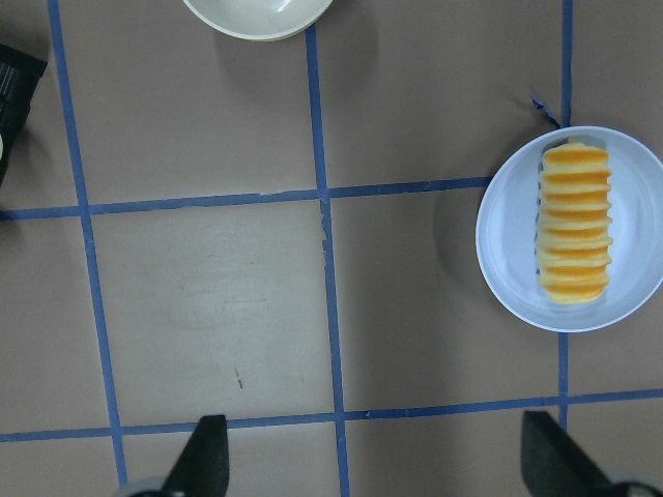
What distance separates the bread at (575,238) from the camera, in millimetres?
Approximately 445 millimetres.
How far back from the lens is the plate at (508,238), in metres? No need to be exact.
Approximately 0.49 metres.
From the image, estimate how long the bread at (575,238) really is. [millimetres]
154 millimetres or so.
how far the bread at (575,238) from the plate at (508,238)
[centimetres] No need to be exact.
I'd say 6 centimetres.
